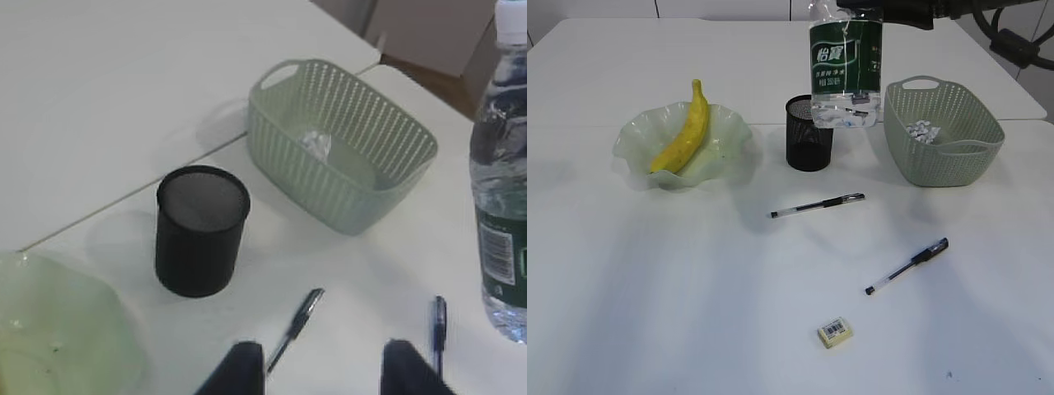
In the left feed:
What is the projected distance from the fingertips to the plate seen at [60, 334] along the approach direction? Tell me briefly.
Roughly 12.7 inches ahead of the tips.
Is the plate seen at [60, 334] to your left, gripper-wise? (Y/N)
Y
